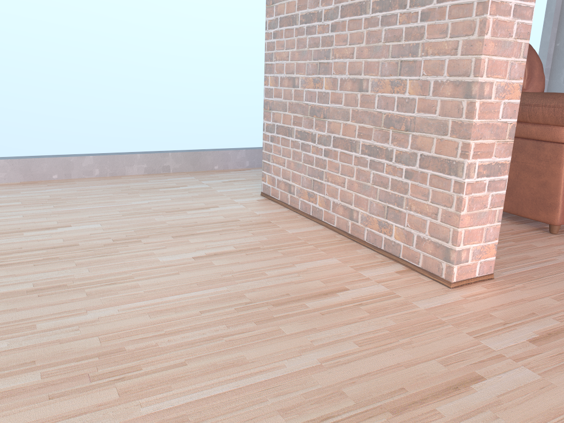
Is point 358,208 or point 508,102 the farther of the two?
point 358,208

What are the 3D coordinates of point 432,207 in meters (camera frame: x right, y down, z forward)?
(0.50, -0.01, 1.64)

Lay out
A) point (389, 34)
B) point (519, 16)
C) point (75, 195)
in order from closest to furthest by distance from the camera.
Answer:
point (519, 16)
point (389, 34)
point (75, 195)

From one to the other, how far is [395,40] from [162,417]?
141 cm

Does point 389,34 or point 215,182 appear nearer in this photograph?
point 389,34

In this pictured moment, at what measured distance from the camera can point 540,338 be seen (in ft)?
4.26

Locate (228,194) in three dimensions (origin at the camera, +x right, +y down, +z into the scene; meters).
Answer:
(-0.31, -0.10, 2.79)

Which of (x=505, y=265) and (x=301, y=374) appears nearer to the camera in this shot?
(x=301, y=374)

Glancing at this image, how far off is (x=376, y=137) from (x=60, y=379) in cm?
133

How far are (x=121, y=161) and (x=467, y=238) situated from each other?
2322mm

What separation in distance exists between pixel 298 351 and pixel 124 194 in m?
1.82

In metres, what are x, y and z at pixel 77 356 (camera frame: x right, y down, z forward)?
(-0.48, 0.34, 1.15)

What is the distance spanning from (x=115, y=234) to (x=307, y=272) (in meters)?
0.86

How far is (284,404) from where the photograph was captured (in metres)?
1.00

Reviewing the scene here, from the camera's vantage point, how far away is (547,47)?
16.0 feet

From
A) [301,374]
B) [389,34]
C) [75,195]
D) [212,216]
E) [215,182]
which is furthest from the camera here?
[215,182]

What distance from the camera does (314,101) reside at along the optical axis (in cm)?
221

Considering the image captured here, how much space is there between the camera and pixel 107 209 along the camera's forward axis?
2398 mm

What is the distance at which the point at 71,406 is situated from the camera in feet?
3.19

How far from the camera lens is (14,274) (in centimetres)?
159

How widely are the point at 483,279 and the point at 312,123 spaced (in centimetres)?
102

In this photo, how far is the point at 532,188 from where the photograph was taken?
2.24 meters

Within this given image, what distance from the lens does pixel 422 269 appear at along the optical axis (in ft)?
5.60
